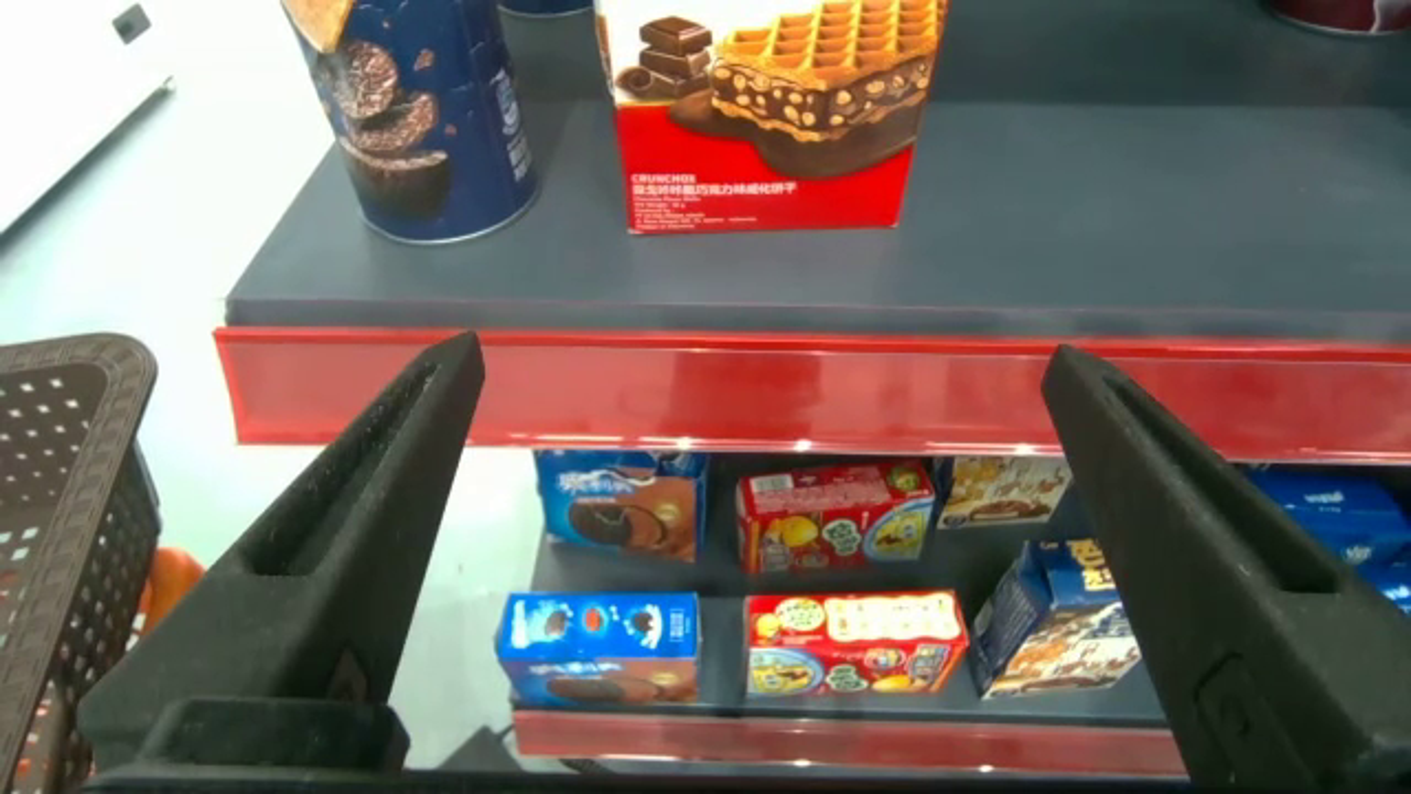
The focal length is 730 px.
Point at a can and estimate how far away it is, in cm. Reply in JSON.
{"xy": [408, 56], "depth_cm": 20.7}
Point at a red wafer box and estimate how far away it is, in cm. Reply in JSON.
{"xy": [841, 642], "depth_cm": 49.2}
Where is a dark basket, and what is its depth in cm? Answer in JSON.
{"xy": [76, 382], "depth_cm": 30.2}
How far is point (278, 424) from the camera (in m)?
0.24
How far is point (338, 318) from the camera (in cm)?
23.8
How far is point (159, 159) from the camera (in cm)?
205.5
